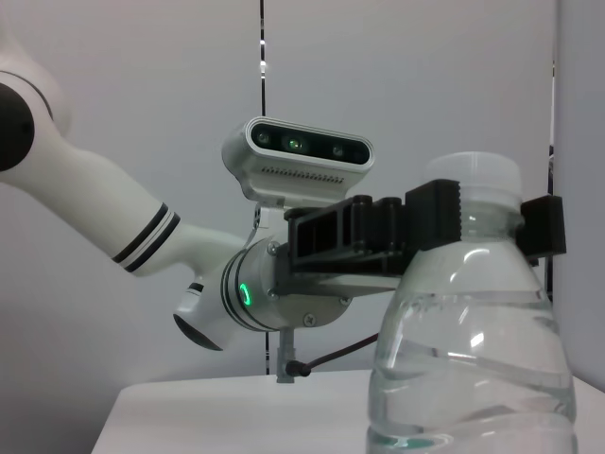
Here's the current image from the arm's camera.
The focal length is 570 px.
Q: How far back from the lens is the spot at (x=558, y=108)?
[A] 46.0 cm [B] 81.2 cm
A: B
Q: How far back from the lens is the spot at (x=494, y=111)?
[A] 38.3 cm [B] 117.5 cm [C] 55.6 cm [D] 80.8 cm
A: D
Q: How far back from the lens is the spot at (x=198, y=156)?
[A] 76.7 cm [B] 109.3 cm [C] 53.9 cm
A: A
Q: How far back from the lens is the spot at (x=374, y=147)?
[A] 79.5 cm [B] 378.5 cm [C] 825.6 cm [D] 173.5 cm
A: A
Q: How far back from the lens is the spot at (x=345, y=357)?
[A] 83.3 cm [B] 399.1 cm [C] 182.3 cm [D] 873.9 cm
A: A
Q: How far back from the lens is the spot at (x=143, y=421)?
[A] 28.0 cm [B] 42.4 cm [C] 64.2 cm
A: C
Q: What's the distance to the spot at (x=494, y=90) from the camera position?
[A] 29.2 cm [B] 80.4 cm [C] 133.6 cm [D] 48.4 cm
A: B
